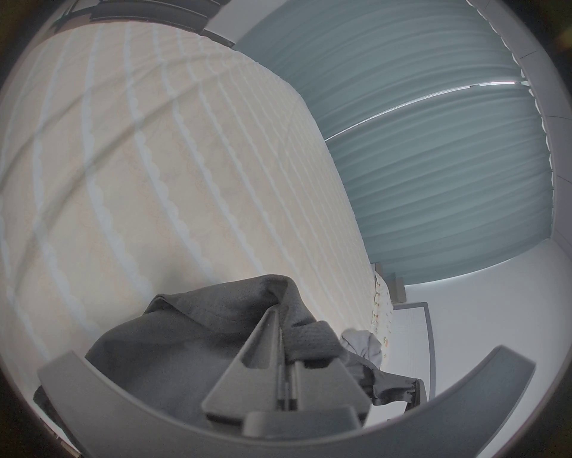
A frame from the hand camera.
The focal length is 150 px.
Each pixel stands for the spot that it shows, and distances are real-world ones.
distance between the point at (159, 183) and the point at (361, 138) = 139.9 centimeters
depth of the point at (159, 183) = 16.0 centimeters
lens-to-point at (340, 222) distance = 72.3 centimeters
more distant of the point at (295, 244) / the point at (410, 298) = The point at (410, 298)
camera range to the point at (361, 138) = 108.5 centimeters
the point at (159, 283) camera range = 13.7 centimeters
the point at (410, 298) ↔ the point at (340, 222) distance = 132.7 centimeters
